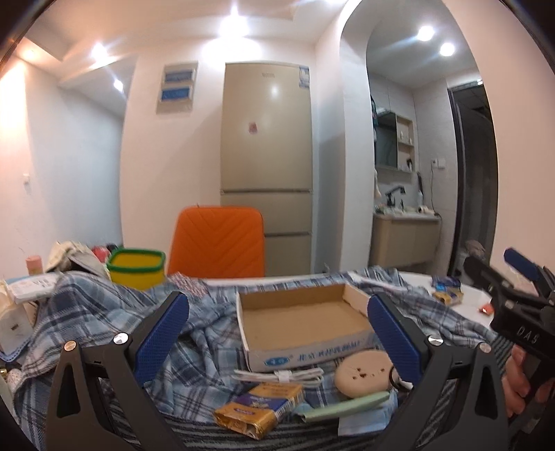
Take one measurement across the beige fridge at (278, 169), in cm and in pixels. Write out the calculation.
True size ≈ 50.9 cm
Edges: (221, 169), (312, 169)
Size in pixels = 312 - 221 = 91 px
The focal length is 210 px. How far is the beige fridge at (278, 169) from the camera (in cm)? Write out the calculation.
Distance = focal length * true size / size in pixels = 210 * 50.9 / 91 = 117.5 cm
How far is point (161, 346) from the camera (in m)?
0.074
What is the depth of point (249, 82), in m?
1.012
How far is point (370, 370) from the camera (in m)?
0.202
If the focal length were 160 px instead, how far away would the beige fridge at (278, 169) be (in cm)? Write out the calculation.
Distance = focal length * true size / size in pixels = 160 * 50.9 / 91 = 89.5 cm
